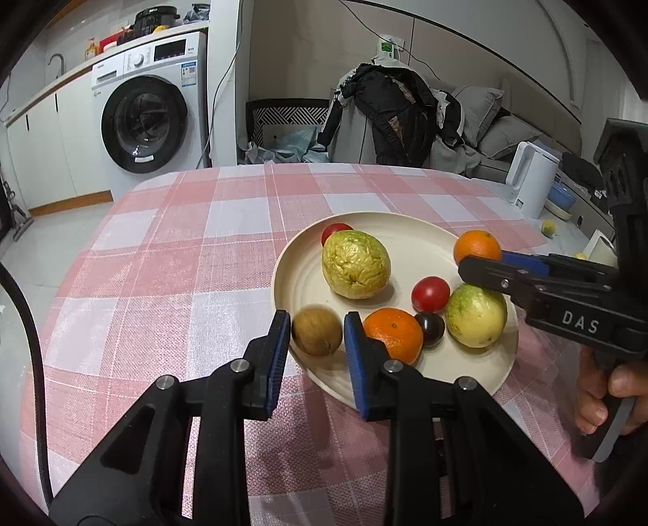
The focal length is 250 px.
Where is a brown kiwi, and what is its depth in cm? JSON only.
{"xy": [317, 330], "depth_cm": 11.4}
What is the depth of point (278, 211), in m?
0.279
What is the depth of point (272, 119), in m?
1.380
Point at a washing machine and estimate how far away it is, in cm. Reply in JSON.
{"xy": [150, 105], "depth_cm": 88.8}
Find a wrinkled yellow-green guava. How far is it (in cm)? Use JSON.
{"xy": [357, 265], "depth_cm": 15.7}
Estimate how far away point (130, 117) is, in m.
0.822
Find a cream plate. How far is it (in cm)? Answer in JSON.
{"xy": [300, 283], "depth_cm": 18.7}
